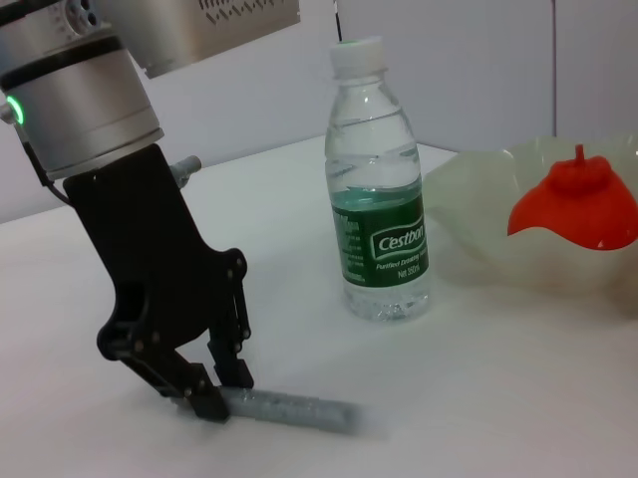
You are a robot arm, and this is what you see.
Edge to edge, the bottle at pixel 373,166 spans 5.8 centimeters.
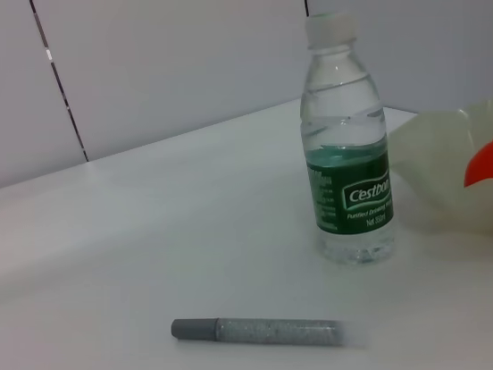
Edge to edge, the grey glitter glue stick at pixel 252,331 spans 1.6 centimeters.
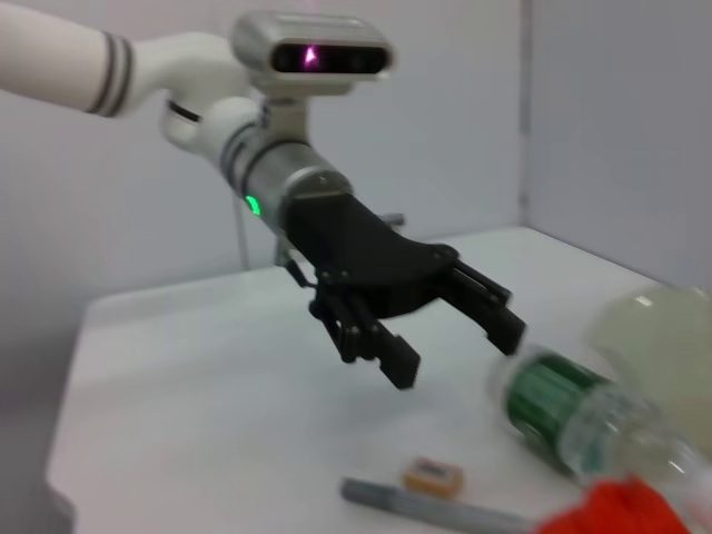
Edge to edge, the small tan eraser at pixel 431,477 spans 2.2 centimeters.
